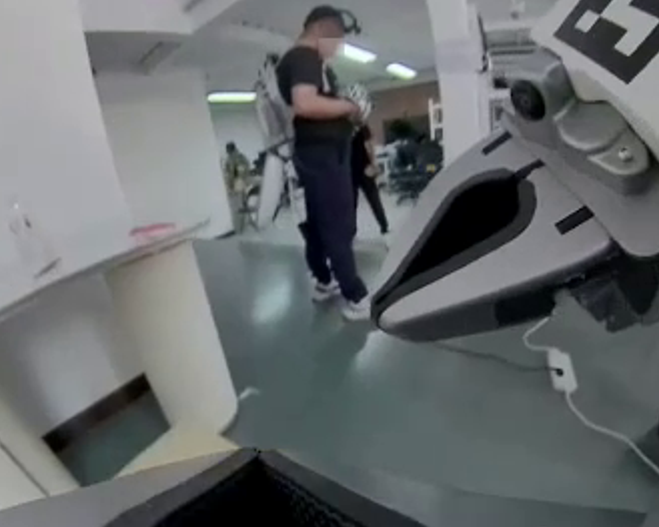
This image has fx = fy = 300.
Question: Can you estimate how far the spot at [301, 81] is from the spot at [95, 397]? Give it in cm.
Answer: About 169.4 centimeters apart.

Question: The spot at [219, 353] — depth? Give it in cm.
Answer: Looks like 92.4 centimeters.

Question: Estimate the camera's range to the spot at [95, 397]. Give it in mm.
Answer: About 943 millimeters from the camera.

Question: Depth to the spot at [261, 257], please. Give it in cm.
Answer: Somewhere near 301.5 centimeters.

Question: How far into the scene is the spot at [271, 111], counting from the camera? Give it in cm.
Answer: I'd estimate 147.8 centimeters.

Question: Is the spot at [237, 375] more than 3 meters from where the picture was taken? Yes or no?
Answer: No.

